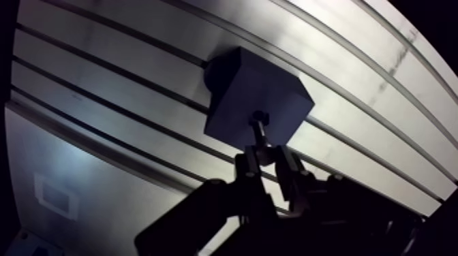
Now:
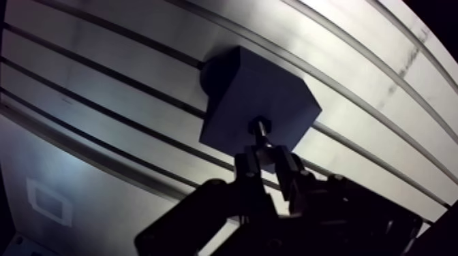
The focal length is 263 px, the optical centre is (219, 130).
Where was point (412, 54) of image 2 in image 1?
[401, 53]
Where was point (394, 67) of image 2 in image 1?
[384, 66]
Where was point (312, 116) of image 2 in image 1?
[306, 110]
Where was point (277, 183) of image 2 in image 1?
[275, 175]
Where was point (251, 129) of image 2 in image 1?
[251, 122]
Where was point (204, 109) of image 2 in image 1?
[207, 105]
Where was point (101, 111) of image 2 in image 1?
[110, 107]
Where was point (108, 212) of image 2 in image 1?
[114, 204]
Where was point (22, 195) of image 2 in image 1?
[29, 189]
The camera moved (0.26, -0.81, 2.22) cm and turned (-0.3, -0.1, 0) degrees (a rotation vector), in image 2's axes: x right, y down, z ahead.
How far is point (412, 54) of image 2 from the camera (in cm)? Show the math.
Same point in image 1: (401, 53)
Lens distortion: too large to triangulate
Estimated depth ≈ 22.5 cm
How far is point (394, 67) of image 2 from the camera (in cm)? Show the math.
Same point in image 1: (384, 66)
Lens distortion: too large to triangulate
Estimated depth ≈ 23.6 cm
